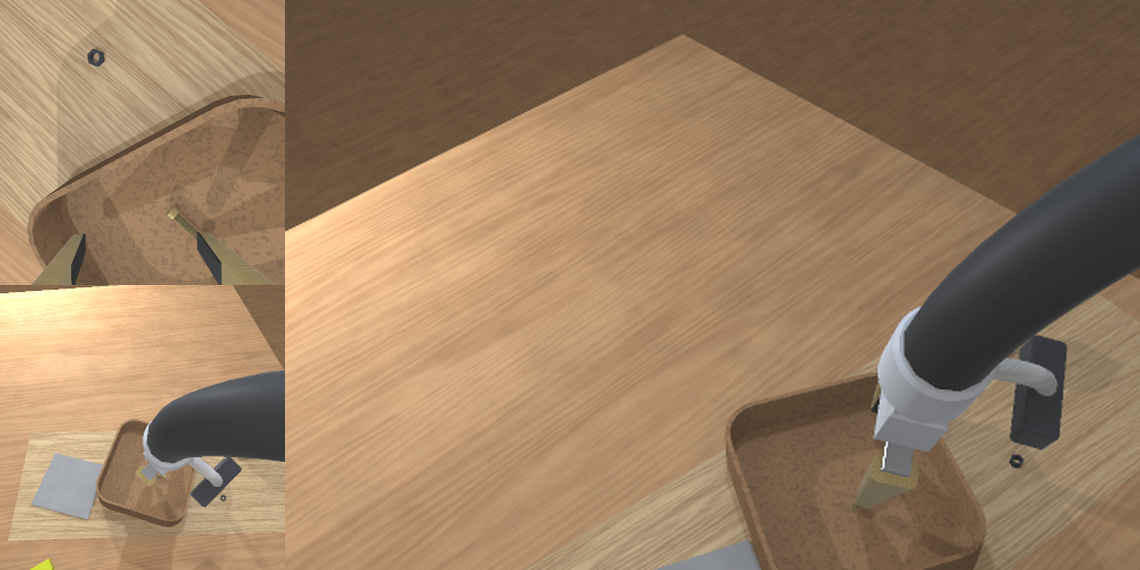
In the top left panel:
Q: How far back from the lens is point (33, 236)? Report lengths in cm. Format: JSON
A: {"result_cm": 16}
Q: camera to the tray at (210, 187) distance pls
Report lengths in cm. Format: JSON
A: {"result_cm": 16}
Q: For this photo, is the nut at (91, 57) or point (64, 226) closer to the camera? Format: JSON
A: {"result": "nut at (91, 57)"}
